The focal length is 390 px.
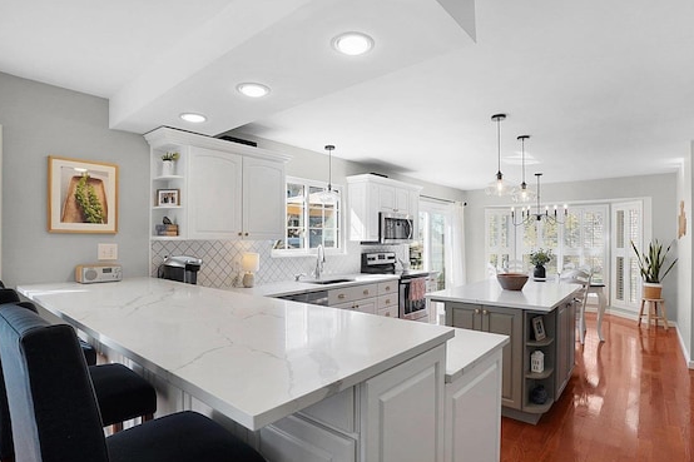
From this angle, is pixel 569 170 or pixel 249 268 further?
pixel 569 170

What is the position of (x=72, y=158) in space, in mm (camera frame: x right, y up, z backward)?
(-1880, 497, -2760)

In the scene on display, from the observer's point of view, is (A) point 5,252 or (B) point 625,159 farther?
(B) point 625,159

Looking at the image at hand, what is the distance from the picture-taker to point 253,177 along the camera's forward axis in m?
3.57

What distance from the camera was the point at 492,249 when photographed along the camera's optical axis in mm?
7829

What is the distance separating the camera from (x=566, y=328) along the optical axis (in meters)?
3.22

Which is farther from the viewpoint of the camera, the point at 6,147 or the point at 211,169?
the point at 211,169

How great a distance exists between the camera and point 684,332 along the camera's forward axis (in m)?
4.42

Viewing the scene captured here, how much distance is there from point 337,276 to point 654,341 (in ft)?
13.7

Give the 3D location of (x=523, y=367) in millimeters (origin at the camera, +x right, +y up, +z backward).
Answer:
(1258, -974, -2720)

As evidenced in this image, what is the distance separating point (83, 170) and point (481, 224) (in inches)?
274

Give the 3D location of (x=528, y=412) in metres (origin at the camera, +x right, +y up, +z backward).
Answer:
(1.30, -1.30, -2.72)

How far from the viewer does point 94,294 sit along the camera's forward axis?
2169mm

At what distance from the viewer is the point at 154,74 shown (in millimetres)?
2408

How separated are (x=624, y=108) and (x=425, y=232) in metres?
4.21

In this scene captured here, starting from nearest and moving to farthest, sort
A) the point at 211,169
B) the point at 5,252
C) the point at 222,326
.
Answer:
the point at 222,326 < the point at 5,252 < the point at 211,169

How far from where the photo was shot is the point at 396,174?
6034 millimetres

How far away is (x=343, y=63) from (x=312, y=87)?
34cm

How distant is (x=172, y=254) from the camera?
10.9 ft

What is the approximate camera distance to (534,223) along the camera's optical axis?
7.33 m

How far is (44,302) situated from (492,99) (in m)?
3.01

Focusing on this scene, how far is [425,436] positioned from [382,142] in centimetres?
340

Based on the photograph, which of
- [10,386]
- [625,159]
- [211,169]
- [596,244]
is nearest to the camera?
[10,386]
